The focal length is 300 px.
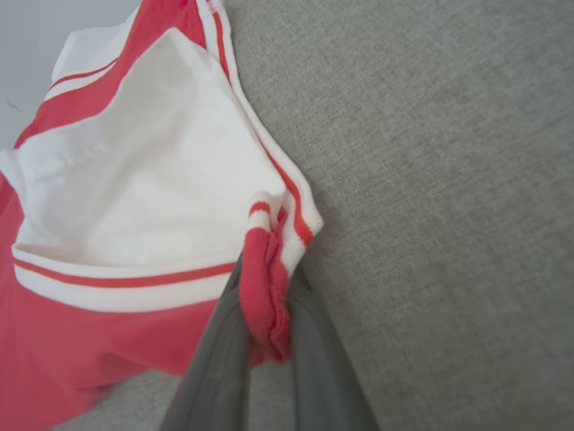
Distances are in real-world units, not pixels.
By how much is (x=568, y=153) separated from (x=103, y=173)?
0.550ft

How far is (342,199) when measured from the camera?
3.76 inches

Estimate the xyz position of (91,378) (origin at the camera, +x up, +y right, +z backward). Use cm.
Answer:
(-6.4, -7.7, -10.9)

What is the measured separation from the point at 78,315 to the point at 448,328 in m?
0.138

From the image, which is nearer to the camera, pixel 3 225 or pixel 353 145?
pixel 353 145

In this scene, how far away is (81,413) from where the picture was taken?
119 millimetres

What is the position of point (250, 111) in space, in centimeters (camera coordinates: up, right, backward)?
(4.2, -1.5, -12.4)

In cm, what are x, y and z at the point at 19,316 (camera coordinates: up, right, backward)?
(-5.2, -13.7, -14.2)

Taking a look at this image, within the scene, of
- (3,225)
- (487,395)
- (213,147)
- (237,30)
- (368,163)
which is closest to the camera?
(487,395)

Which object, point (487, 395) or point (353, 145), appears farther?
point (353, 145)

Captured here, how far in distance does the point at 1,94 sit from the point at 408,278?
0.558m

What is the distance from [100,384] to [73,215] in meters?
0.077

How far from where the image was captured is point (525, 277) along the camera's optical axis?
0.226 ft

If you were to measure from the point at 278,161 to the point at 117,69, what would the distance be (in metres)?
0.156

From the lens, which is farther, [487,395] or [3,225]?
[3,225]

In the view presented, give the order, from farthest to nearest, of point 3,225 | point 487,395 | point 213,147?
point 3,225 → point 213,147 → point 487,395

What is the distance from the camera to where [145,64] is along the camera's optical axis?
0.459ft

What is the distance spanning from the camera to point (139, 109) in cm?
14.0

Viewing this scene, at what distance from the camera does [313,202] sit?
95mm

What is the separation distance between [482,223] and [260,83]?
10.0 centimetres

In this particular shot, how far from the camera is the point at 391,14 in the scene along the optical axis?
11.0cm

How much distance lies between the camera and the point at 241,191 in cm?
11.1

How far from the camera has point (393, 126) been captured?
3.76 inches
